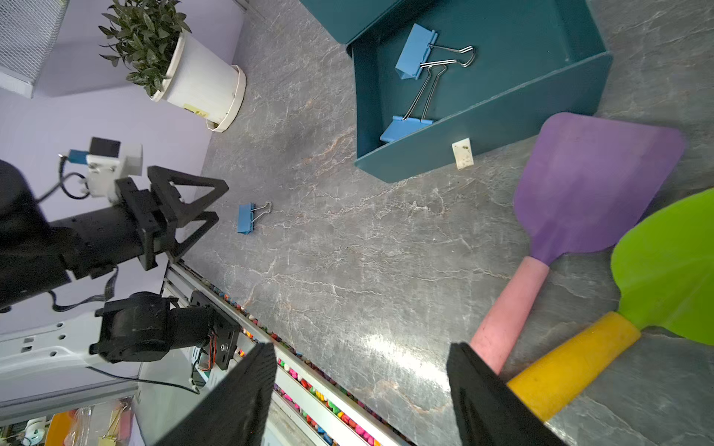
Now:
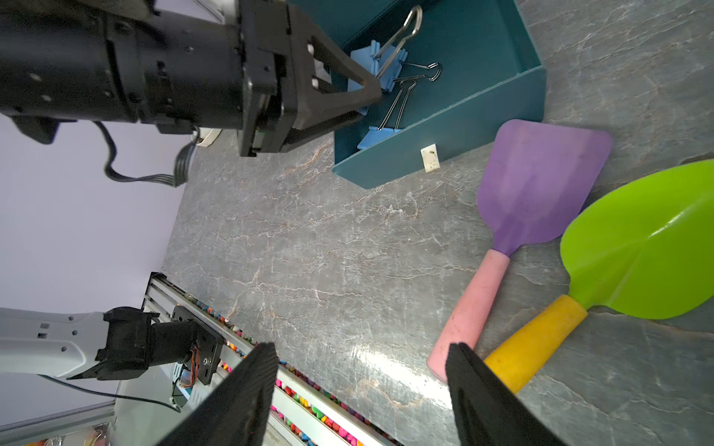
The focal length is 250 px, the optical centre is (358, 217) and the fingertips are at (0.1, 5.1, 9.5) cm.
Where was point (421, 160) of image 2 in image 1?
[452, 155]
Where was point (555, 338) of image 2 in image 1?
[602, 359]
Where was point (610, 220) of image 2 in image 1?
[675, 232]
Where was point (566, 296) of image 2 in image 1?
[615, 314]
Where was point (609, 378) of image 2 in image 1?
[661, 406]
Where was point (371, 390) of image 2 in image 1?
[390, 392]
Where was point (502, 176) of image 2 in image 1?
[544, 176]
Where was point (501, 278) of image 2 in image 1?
[538, 288]
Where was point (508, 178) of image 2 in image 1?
[552, 178]
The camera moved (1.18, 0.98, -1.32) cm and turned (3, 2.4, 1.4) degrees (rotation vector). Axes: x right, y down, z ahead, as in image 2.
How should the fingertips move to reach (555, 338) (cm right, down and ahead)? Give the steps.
Same point in image 1: (602, 359)
Lens distortion: small
With the camera's turn undone = (602, 359) rotated by (-3, -2.4, -1.4) degrees = (593, 365)
Disparity in x = 593 - 555 = 38 px
Pixels from centre = 593 - 358 = 235 px
Depth = (focal length × move right - pixels from centre × move ahead) / disparity = (250 × 1.18 - 235 × (-1.32)) / 38 = (295 - (-310.2)) / 38 = 605.2 / 38 = 15.9 cm
Right of the camera ≈ 12.5 cm
Down from the camera ≈ 7.2 cm
From the fingertips = (right, down, depth) - fingertips = (12.5, 7.2, 15.9) - (0.1, 5.1, 9.5) = (12.4, 2.1, 6.4) cm
Would closing now pinch that exact spot? no
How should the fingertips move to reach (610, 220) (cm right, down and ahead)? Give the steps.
Same point in image 1: (675, 232)
Lens distortion: small
With the camera's turn undone = (675, 232) rotated by (-3, -2.4, -1.4) degrees = (651, 237)
Disparity in x = 651 - 610 = 41 px
Pixels from centre = 651 - 358 = 293 px
Depth = (focal length × move right - pixels from centre × move ahead) / disparity = (250 × 1.18 - 293 × (-1.32)) / 41 = (295 - (-386.76)) / 41 = 681.76 / 41 = 16.6 cm
Right of the camera = (x - centre x) × depth / focal length = (610 - 358) × 16.6 / 250 = 16.7 cm
Down from the camera = (y - centre y) × depth / focal length = (220 - 217) × 16.6 / 250 = 0.2 cm
From the fingertips = (right, down, depth) - fingertips = (16.7, 0.2, 16.6) - (0.1, 5.1, 9.5) = (16.6, -4.9, 7.1) cm
Would closing now pinch that exact spot? no
